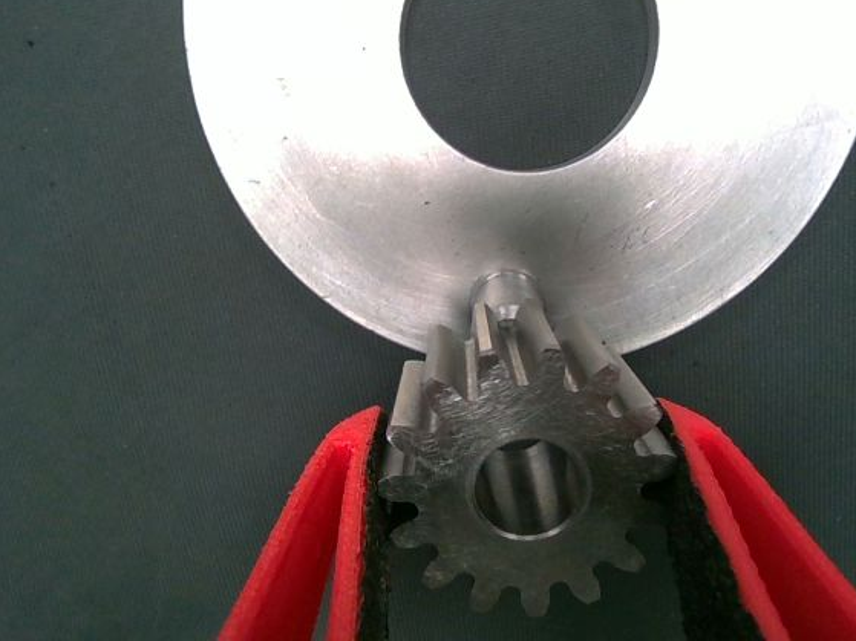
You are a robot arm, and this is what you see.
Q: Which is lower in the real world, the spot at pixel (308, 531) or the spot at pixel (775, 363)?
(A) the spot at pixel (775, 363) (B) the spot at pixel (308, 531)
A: (A) the spot at pixel (775, 363)
